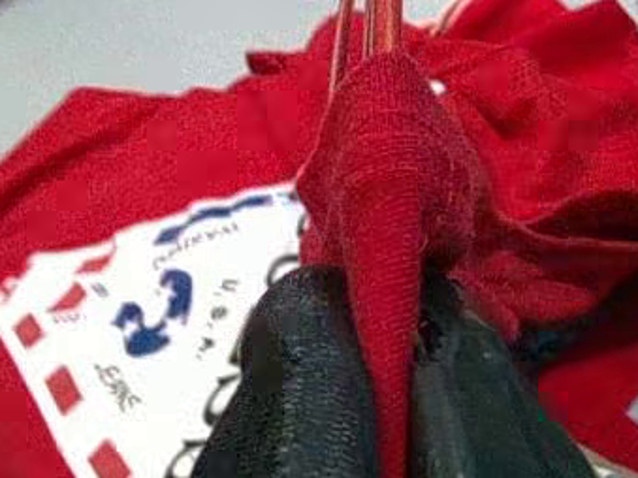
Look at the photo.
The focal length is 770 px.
Of the red shirt at 382,166 and the spot at pixel 618,364, the one nearer the lens is the red shirt at 382,166.
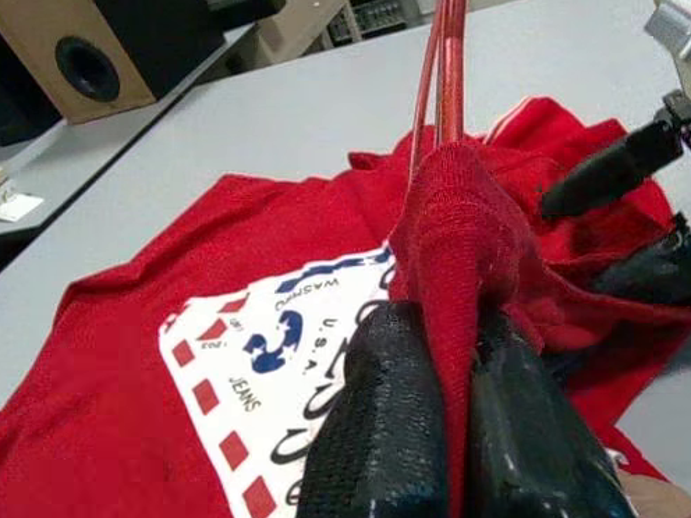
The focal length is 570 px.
Of the spot at pixel 144,332 and the red shirt at 151,475, the one nearer the lens is the red shirt at 151,475.
